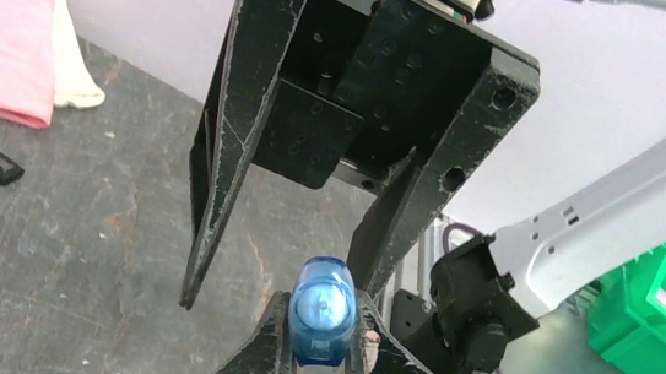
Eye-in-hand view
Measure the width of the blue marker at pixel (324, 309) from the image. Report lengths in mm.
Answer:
I'd say 14 millimetres.
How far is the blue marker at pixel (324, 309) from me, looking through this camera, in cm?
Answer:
Its depth is about 11 centimetres.
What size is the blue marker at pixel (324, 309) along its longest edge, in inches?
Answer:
My estimate is 1 inch.
